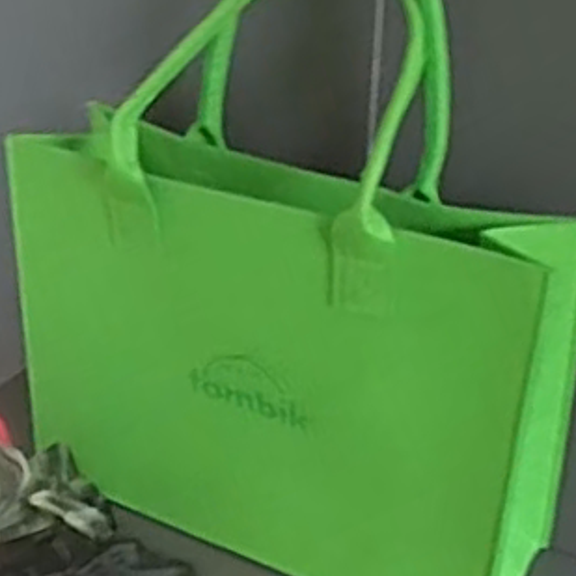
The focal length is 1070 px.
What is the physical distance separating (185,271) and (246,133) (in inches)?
6.28

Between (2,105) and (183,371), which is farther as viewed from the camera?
(2,105)

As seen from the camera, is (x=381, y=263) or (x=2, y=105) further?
(x=2, y=105)

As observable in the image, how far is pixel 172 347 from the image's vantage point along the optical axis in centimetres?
67.3

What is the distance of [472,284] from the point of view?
54.2 cm

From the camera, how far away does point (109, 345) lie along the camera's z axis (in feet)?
2.280

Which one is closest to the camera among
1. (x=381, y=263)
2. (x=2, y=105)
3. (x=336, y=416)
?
(x=381, y=263)

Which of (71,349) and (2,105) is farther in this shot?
(2,105)

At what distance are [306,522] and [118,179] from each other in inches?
9.65

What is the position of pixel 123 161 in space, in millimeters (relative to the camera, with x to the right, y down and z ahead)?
(-93, -72, 612)

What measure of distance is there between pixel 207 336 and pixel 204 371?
1.04 inches

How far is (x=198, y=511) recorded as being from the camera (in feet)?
2.343

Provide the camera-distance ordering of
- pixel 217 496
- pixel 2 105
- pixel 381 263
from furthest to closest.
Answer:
1. pixel 2 105
2. pixel 217 496
3. pixel 381 263

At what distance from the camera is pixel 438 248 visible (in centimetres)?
54.7

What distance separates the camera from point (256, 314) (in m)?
0.632

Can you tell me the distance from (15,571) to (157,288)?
20.2 centimetres

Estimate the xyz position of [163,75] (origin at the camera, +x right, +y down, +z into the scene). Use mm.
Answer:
(-72, -122, 625)

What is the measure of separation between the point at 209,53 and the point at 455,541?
12.68 inches

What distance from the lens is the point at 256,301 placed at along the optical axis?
627mm

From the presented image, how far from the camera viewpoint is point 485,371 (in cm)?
55.9

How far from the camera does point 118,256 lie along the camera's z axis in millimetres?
659

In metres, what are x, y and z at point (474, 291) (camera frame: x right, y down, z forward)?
(0.095, 0.002, 0.543)

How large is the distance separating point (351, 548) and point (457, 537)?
3.16 inches
